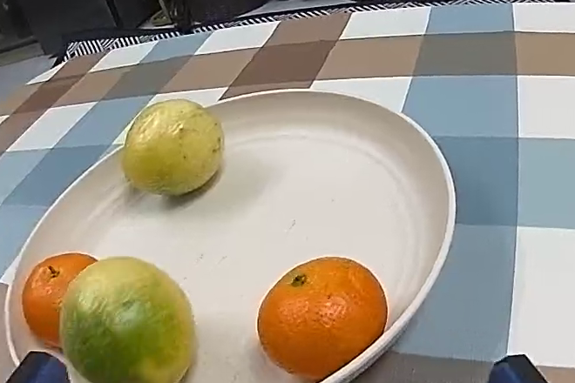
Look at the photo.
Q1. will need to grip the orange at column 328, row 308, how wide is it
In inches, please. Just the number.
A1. 1.8

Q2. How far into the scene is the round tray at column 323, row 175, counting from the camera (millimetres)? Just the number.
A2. 274

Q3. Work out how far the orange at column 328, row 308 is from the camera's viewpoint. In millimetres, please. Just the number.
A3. 169

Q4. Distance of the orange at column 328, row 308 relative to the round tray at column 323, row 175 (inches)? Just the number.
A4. 4.6

